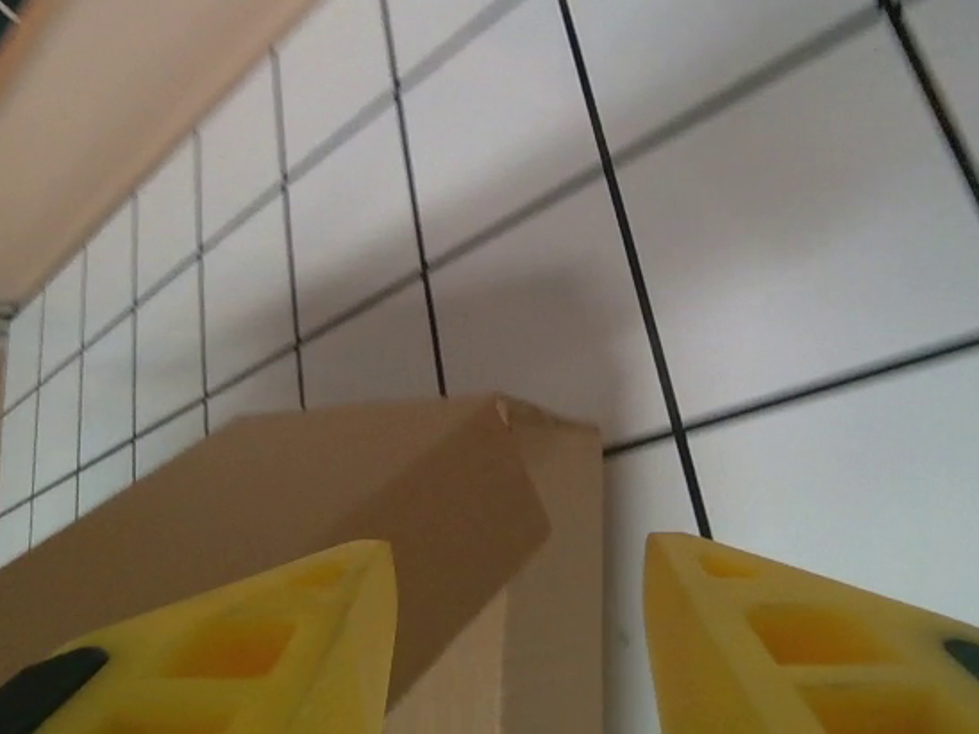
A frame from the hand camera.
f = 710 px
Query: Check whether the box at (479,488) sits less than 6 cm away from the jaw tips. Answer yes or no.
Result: No
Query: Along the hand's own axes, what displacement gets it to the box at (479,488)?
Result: Left 0.8 cm, down 4.7 cm, forward 7.2 cm
